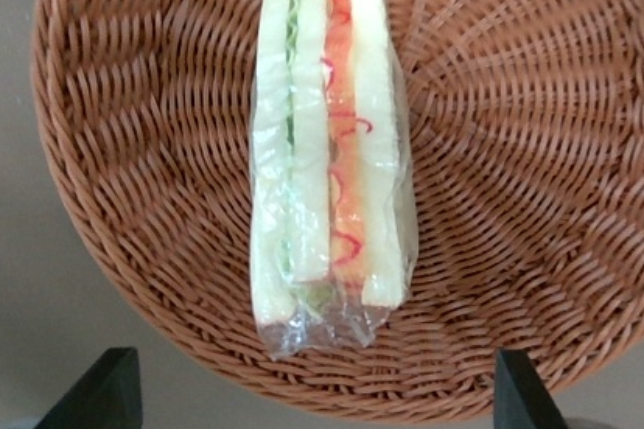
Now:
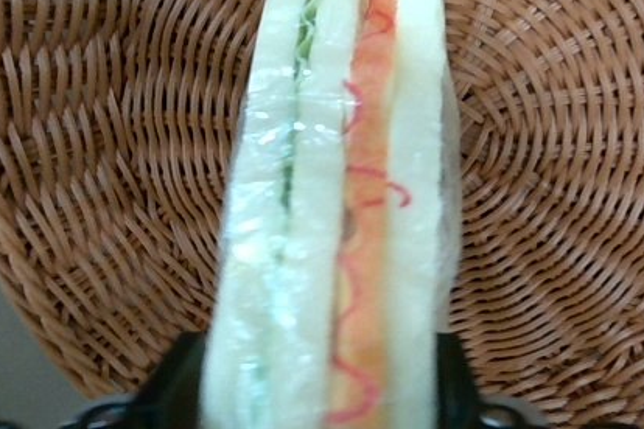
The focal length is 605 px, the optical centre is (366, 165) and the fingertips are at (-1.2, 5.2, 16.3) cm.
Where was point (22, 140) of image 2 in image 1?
[94, 134]
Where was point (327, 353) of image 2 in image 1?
[328, 227]
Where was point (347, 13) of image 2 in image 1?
[318, 14]
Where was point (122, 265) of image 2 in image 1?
[171, 226]
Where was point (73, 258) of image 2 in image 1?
[136, 222]
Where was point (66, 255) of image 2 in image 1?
[130, 219]
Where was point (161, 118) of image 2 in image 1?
[191, 112]
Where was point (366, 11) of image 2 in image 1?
[331, 11]
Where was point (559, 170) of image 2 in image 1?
[490, 117]
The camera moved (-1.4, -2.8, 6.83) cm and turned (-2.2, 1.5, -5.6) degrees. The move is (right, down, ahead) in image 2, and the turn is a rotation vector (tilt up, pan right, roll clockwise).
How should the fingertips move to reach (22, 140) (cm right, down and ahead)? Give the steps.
In image 1: (94, 134)
Lens distortion: small
Without the rotation = (94, 134) rotated by (2.2, -1.5, 5.6) degrees = (79, 83)
Parallax in x = 79 - 22 = 57 px
Pixels from centre = 79 - 366 = -287 px
Depth = (focal length · move right - pixels from centre · move ahead) / parallax = (605 · (-1.4) - (-287) · 6.83) / 57 = (-847 - (-1960.21)) / 57 = 1113.21 / 57 = 19.5 cm
Right of the camera = (x - centre x) · depth / focal length = (22 - 366) · 19.5 / 605 = -11.1 cm
Down from the camera = (y - centre y) · depth / focal length = (140 - 165) · 19.5 / 605 = -0.8 cm
From the fingertips = (right, down, depth) - fingertips = (-11.1, -0.8, 19.5) - (-1.2, 5.2, 16.3) = (-9.9, -6.0, 3.2) cm
Would closing now pinch that exact spot? no
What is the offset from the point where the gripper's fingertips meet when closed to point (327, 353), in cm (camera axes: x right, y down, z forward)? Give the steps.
In image 1: (328, 227)
Lens distortion: small
Without the rotation = (328, 227) rotated by (2.2, -1.5, 5.6) degrees = (307, 199)
Parallax in y = 199 - 353 = -154 px
Pixels from centre = 199 - 165 = 34 px
Depth = (focal length · move down - pixels from centre · move ahead) / parallax = (605 · (-2.8) - 34 · 6.83) / (-154) = (-1694 - 232.22) / (-154) = -1926.22 / (-154) = 12.5 cm
Right of the camera = (x - centre x) · depth / focal length = (327 - 366) · 12.5 / 605 = -0.8 cm
Down from the camera = (y - centre y) · depth / focal length = (353 - 165) · 12.5 / 605 = 3.9 cm
From the fingertips = (right, down, depth) - fingertips = (-0.8, 3.9, 12.5) - (-1.2, 5.2, 16.3) = (0.4, -1.3, -3.8) cm
Would closing now pinch that exact spot? no
